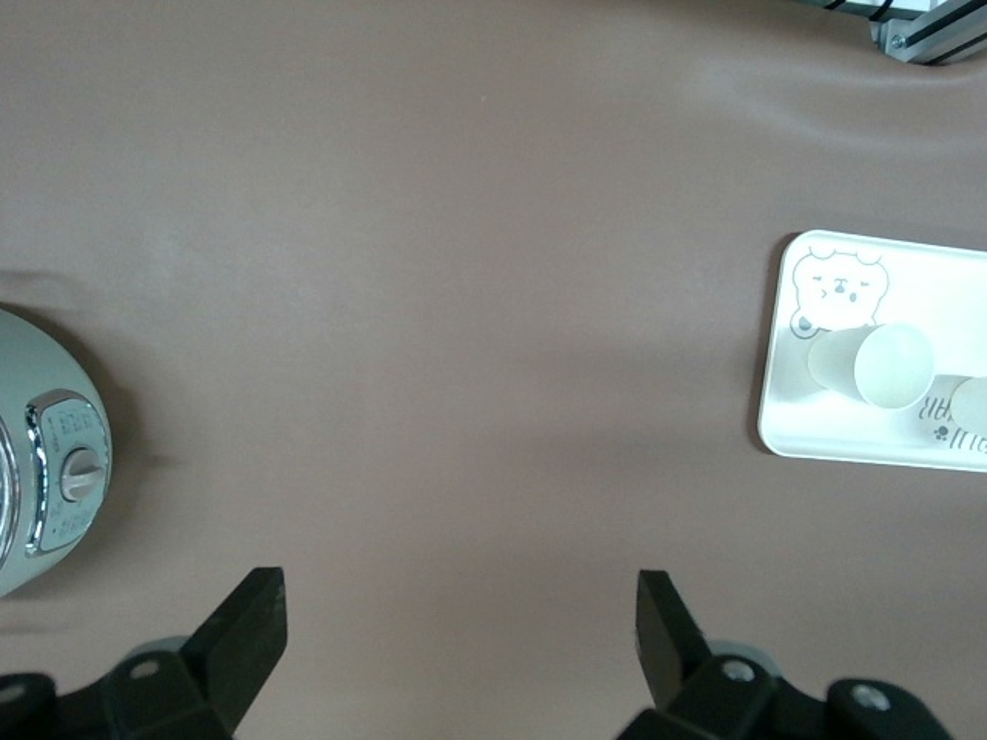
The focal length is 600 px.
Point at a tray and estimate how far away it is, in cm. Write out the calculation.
Pixel: (841, 281)
Opposite edges: (871, 463), (888, 242)
Span in pixels = √((888 − 871)² + (463 − 242)²) = 222 px
Physical span ≈ 22.3 cm
Depth = focal length × physical span / span in pixels = 600 × 22.3 / 222 = 60.3 cm
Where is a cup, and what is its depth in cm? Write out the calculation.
Pixel: (882, 366)
Opposite edges: (871, 326), (871, 404)
Span in pixels = 404 − 326 = 78 px
Physical span ≈ 6.7 cm
Depth = focal length × physical span / span in pixels = 600 × 6.7 / 78 = 51.5 cm
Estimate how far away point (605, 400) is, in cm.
57.3
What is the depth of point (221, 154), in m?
0.514
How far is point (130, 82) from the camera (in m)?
0.501
